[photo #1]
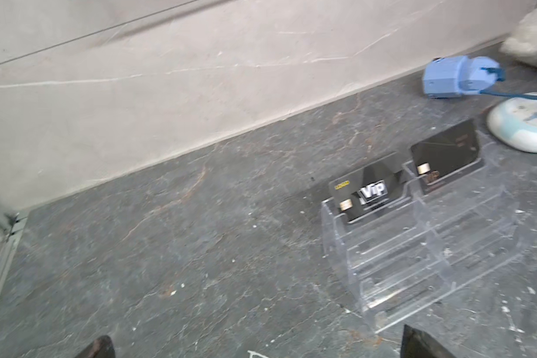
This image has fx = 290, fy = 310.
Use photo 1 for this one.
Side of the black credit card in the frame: right.
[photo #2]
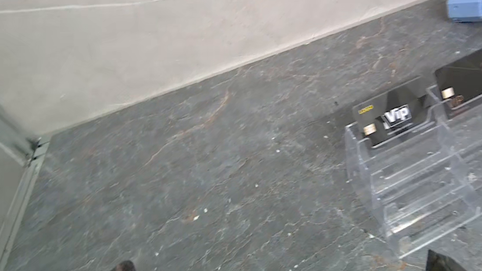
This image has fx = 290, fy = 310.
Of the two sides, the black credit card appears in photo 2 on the right.
